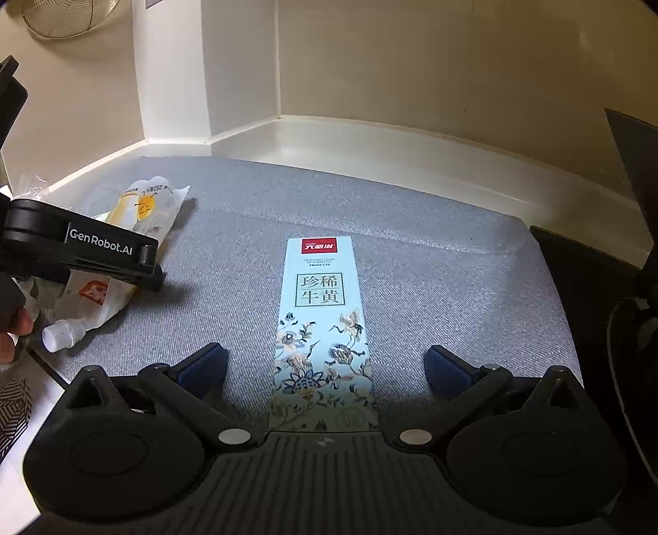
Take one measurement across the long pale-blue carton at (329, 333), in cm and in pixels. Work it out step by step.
Actual size ≈ 3.7 cm
Edge pixels: (276, 334), (366, 333)
Apparent size = √((366 − 276)² + (334 − 333)²) = 90 px
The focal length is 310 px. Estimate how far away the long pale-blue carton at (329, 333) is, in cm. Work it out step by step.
Distance = focal length × actual size ÷ apparent size = 310 × 3.7 ÷ 90 = 12.7 cm
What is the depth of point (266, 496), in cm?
4.0
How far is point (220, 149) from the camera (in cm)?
35.0
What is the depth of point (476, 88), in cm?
29.8
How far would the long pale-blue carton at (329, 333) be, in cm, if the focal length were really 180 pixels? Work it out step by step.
Distance = focal length × actual size ÷ apparent size = 180 × 3.7 ÷ 90 = 7.4 cm
